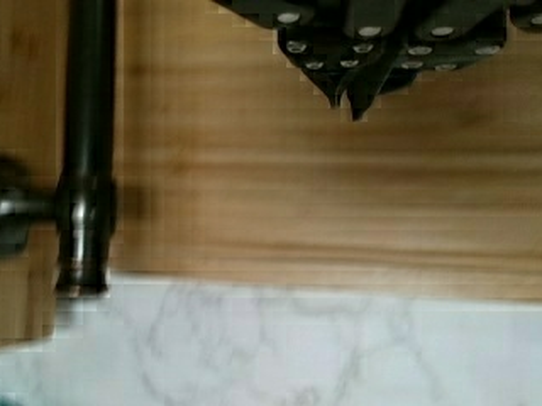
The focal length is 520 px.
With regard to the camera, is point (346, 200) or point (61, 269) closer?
point (61, 269)

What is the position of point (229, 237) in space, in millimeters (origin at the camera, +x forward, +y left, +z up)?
(305, 24, -20)

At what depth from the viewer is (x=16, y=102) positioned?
10.63 inches

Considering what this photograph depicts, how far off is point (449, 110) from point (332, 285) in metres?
0.114

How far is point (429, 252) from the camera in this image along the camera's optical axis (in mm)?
284

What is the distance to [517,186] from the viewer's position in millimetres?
277

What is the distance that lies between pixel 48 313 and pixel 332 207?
0.174 m

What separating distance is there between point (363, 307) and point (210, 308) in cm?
9.0

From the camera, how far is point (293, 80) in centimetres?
30.3

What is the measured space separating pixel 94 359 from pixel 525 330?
25.0 cm

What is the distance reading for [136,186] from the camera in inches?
12.42

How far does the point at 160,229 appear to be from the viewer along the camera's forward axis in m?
0.312

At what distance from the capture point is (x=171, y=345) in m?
0.318

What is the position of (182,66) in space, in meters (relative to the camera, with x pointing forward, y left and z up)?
(0.316, 0.054, 0.083)

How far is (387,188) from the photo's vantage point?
290 millimetres

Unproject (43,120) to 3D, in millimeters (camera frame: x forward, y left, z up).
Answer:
(292, 130, 47)

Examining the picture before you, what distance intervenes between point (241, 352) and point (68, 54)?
7.45 inches

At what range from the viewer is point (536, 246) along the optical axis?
274 millimetres

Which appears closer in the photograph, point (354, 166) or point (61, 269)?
point (61, 269)

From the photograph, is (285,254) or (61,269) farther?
(285,254)
